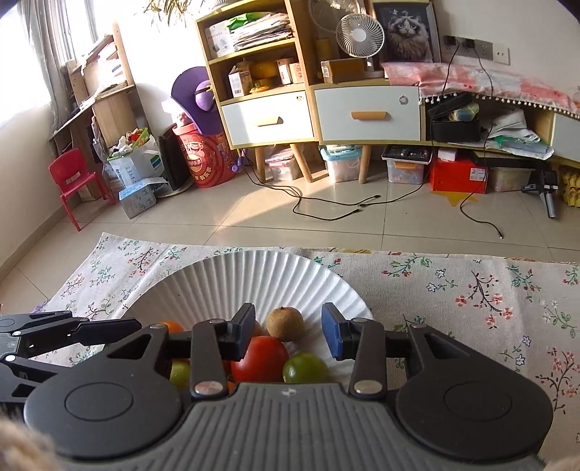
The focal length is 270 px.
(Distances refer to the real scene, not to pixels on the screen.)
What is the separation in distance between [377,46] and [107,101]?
4.938 feet

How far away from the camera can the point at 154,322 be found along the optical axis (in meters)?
0.20

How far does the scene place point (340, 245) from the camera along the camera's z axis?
772mm

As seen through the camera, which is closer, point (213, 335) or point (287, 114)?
point (213, 335)

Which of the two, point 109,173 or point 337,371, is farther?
point 109,173

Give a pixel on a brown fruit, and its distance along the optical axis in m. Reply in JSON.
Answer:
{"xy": [285, 323], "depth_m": 0.167}

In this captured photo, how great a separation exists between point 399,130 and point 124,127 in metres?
1.58

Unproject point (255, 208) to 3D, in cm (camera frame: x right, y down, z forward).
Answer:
(-12.6, -14.5, 103.1)

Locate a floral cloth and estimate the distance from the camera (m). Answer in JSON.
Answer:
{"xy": [471, 296], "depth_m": 0.183}

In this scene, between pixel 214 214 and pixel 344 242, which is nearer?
pixel 344 242

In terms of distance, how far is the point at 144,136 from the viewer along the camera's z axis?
1313 mm

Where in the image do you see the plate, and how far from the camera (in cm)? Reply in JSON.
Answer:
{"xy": [253, 279], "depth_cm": 21.7}

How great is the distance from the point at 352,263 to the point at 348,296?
0.243 ft

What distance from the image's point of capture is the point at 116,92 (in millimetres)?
1182

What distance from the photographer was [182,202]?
1.23 meters

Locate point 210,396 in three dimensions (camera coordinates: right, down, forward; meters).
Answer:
(-0.017, 0.033, 0.051)

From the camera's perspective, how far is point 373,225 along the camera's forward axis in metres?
0.81

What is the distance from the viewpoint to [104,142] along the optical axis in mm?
1277

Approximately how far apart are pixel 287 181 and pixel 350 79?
51.8cm

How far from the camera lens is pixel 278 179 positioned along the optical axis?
3.804ft
